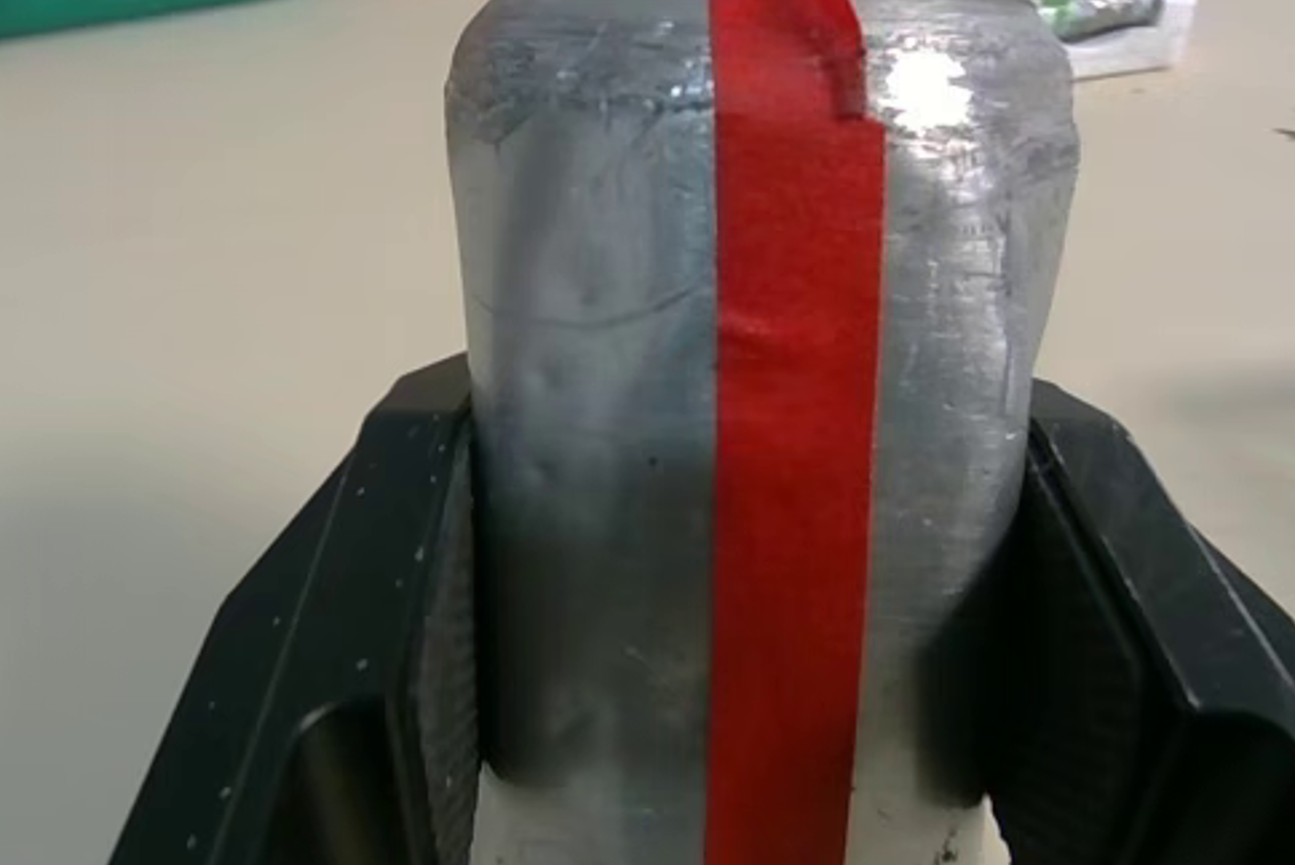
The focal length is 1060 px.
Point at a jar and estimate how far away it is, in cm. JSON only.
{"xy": [763, 400], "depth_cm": 6.3}
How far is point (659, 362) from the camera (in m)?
0.06
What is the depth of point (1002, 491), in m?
0.07
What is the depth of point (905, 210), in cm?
6.3
